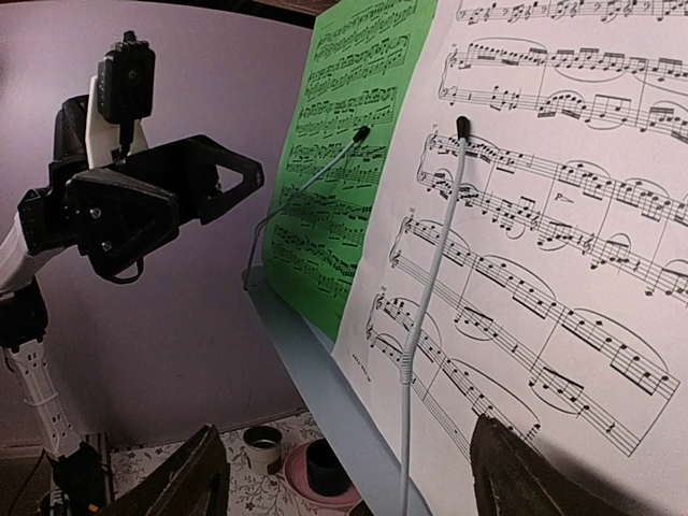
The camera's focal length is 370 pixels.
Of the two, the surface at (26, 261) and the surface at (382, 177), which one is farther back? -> surface at (26, 261)
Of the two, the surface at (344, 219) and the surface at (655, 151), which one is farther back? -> surface at (344, 219)
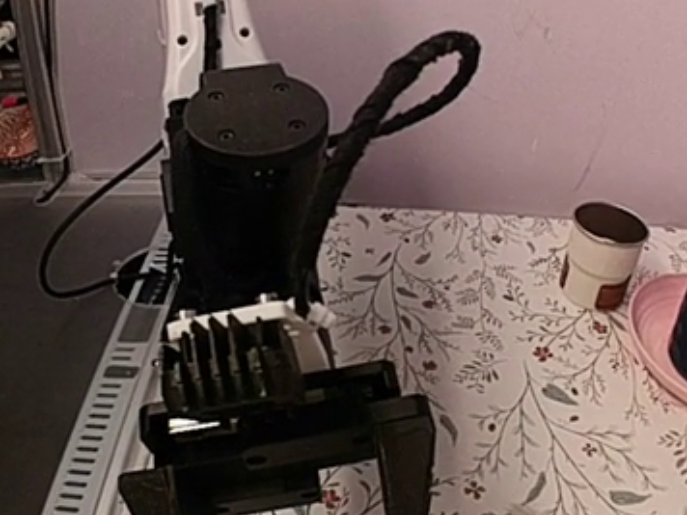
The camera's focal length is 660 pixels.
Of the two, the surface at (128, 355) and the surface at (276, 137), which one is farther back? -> surface at (128, 355)
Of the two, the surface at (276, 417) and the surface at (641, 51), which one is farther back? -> surface at (641, 51)
